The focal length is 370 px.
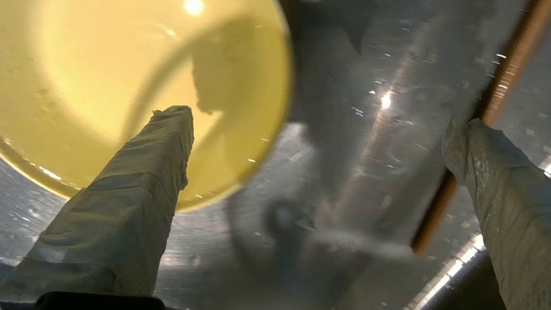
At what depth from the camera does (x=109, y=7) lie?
0.516 feet

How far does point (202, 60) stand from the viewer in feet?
0.551

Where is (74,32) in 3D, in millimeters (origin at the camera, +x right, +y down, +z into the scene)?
(-85, -52, 160)

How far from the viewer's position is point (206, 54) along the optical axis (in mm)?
167

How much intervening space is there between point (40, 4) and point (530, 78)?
22.9 centimetres

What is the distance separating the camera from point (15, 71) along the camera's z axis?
0.153 m

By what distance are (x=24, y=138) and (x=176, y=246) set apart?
0.108m

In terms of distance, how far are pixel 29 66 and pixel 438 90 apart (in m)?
0.189

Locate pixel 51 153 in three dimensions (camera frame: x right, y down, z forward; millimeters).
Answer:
(-94, -1, 161)

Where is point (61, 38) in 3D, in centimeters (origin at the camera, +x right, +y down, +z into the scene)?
(-9.0, -4.9, 15.9)

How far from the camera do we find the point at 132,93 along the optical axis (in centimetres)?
17.3

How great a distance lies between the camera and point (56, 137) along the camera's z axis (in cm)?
16.4

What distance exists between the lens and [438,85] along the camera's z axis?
0.188m

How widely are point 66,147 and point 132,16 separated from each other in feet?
0.208

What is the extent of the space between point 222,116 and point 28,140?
8.0cm

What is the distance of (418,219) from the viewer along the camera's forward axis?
0.741ft

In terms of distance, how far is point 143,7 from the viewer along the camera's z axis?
0.520 feet
